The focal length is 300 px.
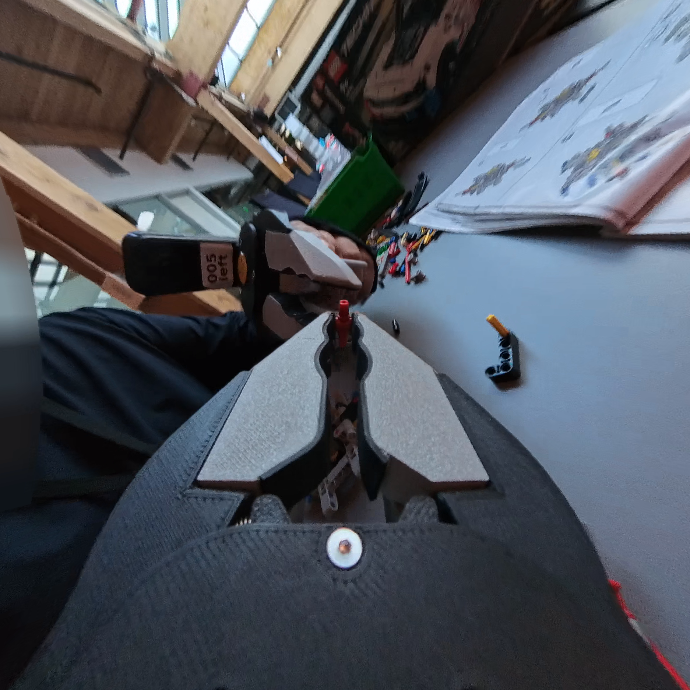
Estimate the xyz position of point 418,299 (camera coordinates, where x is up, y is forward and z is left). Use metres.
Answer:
(0.044, 0.285, -0.070)

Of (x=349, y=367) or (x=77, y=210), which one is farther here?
(x=77, y=210)

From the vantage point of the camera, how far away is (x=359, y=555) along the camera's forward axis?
0.164 feet

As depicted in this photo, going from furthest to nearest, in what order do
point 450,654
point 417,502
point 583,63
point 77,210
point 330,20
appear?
point 330,20, point 77,210, point 583,63, point 417,502, point 450,654

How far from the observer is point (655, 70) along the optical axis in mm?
184

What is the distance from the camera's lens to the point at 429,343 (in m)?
0.232

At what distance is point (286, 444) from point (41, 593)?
0.933 feet

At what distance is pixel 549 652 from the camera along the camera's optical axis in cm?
4.0

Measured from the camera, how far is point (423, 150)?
0.624m

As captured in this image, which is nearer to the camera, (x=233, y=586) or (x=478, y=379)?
(x=233, y=586)

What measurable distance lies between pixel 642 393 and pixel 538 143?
0.257 m

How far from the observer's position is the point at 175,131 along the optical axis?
14.204 ft

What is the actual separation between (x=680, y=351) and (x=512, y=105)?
42.9cm

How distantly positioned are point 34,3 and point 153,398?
13.176ft

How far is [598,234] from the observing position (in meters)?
0.170

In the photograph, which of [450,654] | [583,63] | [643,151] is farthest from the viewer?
[583,63]

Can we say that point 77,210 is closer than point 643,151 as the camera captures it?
No

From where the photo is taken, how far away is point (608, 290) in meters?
0.147

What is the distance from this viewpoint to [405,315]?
0.285 metres

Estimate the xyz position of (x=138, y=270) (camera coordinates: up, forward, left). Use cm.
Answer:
(5.3, 20.8, 14.5)

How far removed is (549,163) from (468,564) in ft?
0.946

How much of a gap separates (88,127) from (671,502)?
560.9 cm

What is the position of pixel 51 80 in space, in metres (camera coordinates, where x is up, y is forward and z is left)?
(2.665, 2.963, 2.955)
